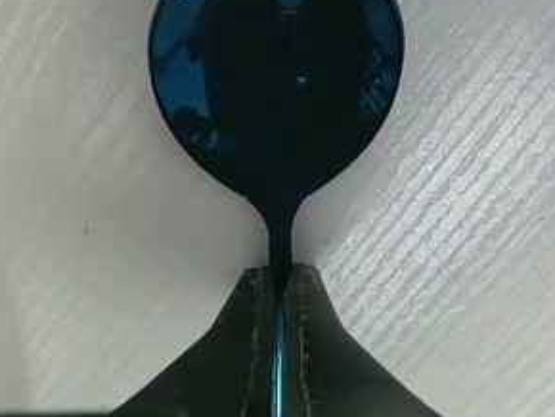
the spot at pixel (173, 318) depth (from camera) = 15 centimetres
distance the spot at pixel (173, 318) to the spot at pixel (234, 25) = 6 centimetres
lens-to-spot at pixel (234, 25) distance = 12 centimetres
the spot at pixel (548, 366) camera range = 16 centimetres
